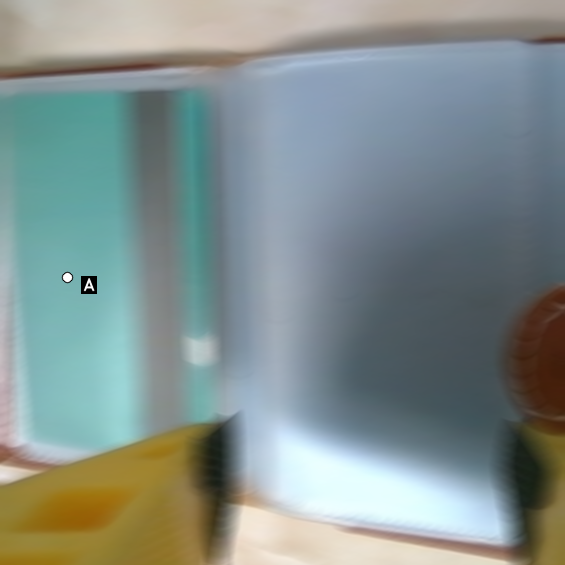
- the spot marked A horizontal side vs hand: left
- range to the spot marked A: 5.1 in
